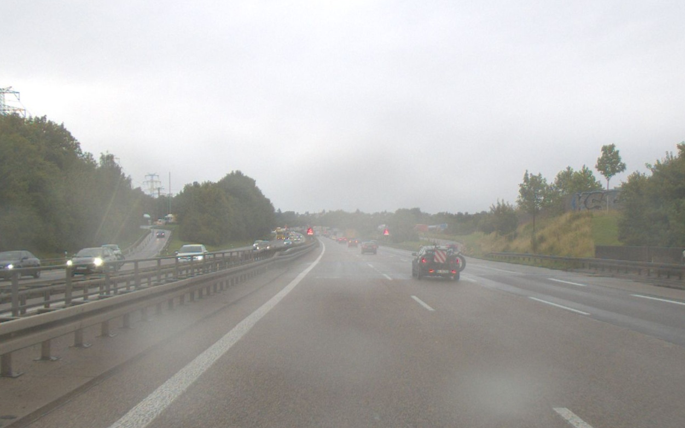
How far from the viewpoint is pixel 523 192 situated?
258ft

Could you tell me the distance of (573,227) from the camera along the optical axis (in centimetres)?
7714

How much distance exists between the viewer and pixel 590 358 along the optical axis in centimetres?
1215

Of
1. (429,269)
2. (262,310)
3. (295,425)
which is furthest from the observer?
(429,269)

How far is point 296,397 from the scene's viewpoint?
8.87 meters

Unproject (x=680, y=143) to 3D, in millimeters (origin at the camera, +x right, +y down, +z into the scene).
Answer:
(21588, -4284, 55967)

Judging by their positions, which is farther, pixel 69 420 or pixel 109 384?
pixel 109 384

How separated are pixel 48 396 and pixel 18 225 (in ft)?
236

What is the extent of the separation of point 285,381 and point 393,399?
163 centimetres

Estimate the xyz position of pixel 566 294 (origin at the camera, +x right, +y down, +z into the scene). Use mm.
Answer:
(7087, 2416, 27803)

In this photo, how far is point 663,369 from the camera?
11.0 metres

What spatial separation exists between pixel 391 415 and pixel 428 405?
570 millimetres

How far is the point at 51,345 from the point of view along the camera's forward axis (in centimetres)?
1094

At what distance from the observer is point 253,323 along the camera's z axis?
16.8 meters

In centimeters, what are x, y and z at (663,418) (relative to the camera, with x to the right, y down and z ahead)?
(292, 178, 794)

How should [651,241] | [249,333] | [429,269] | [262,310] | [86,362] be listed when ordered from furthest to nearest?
[651,241] > [429,269] > [262,310] > [249,333] > [86,362]

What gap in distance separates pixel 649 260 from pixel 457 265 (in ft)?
43.5

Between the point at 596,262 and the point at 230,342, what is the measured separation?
43.4m

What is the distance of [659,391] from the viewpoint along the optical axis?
940cm

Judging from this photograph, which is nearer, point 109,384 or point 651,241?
point 109,384

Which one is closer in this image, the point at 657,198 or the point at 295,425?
the point at 295,425

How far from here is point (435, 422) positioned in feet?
25.2

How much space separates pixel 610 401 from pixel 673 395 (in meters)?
0.92
